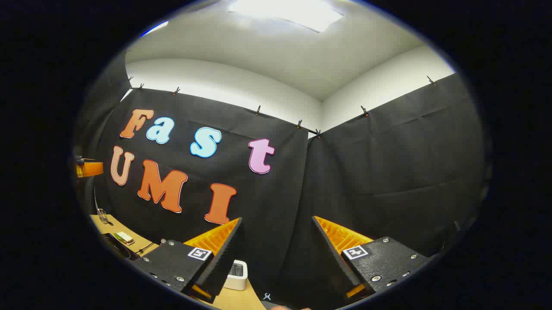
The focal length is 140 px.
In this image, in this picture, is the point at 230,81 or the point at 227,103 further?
the point at 230,81

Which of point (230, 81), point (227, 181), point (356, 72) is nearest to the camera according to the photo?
point (227, 181)

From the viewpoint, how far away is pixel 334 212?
24.44 inches

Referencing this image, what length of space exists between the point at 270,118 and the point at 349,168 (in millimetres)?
618

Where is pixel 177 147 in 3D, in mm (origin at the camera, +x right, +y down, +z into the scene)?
(-551, -63, 613)

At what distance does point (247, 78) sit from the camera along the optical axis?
1.764 m

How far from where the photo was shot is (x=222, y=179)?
0.683 metres

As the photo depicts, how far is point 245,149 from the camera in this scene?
2.495ft

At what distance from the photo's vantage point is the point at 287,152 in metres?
0.871

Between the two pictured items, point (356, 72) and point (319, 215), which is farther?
point (356, 72)

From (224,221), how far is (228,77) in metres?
2.073

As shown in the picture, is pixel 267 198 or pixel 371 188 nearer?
pixel 371 188

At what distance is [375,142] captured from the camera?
20.90 inches

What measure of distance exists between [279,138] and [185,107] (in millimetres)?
671

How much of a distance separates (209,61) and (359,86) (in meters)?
2.300

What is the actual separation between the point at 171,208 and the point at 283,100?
2045 mm

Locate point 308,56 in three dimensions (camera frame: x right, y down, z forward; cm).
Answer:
(42.4, -155.1, 132.2)

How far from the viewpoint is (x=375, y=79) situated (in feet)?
3.304

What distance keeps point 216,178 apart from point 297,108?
1.809 meters

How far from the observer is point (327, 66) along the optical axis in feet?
4.563

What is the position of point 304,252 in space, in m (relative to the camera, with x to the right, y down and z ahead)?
(0.167, 0.655, 0.646)

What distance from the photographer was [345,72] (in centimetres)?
137.6

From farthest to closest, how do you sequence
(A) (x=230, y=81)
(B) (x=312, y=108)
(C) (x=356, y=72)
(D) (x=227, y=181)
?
(B) (x=312, y=108) → (A) (x=230, y=81) → (C) (x=356, y=72) → (D) (x=227, y=181)
